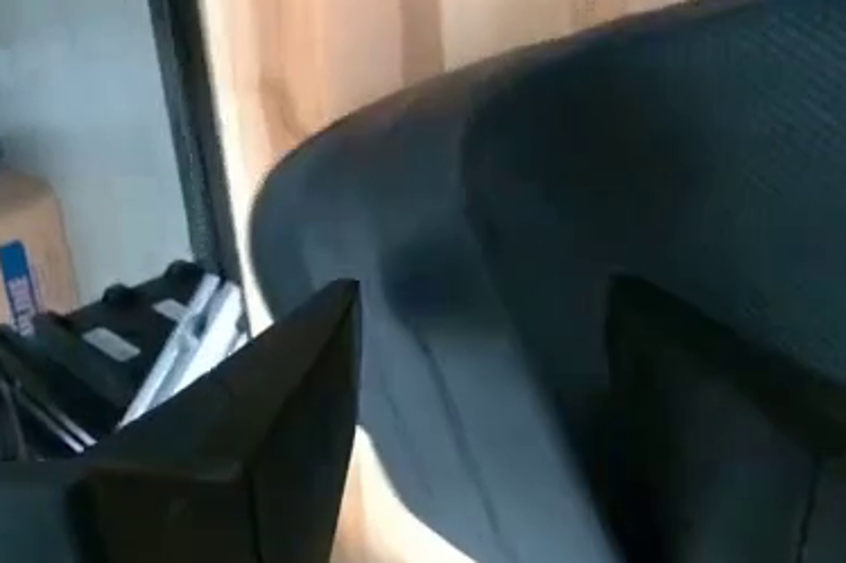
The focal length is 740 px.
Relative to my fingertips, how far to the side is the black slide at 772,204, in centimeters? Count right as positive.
4.0
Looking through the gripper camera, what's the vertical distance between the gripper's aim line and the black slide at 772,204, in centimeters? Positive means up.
1.6
